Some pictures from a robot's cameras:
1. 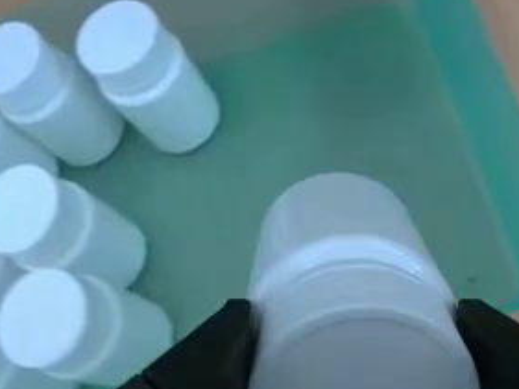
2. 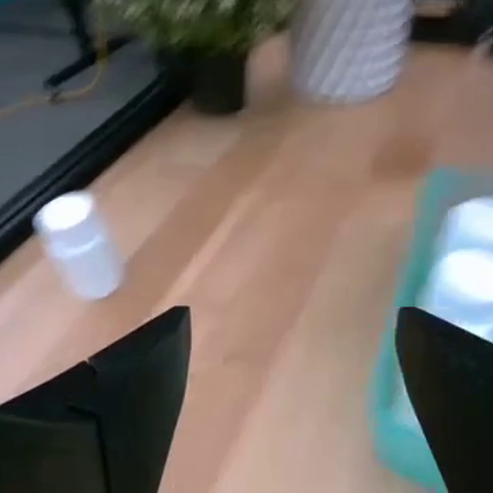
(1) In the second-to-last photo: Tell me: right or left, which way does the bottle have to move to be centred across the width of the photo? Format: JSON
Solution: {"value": "right"}
